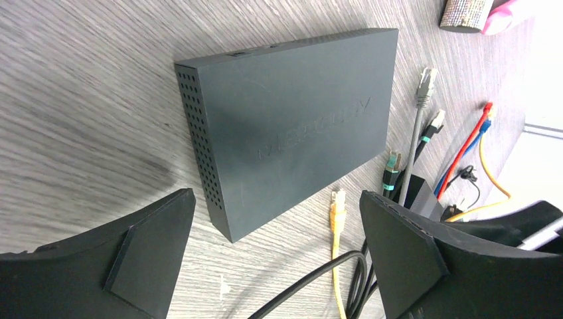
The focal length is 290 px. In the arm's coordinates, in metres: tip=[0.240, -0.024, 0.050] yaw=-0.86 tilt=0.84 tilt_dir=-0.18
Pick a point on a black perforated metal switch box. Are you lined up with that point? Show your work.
Black perforated metal switch box: at (286, 102)
Where the gripper would land if it went straight down: (255, 183)
Gap right in the picture ≈ 0.021 m
Gap up in the picture ≈ 0.043 m
Picture right, in the arm's axes = (cos(yaw), sin(yaw)) = (cos(-0.86), sin(-0.86)) = (0.652, -0.758)
Picture up, in the arm's axes = (-sin(yaw), cos(yaw)) = (0.758, 0.652)
Move = gap right · picture right + gap up · picture up = 0.021 · (0.652, -0.758) + 0.043 · (0.758, 0.652) = (0.046, 0.012) m
Target = tip + move = (0.240, -0.024) + (0.046, 0.012) = (0.286, -0.012) m
Length of the move = √(0.046² + 0.012²) = 0.048 m
Lined up (within 0.02 m)? 0.048 ≥ 0.02, so no
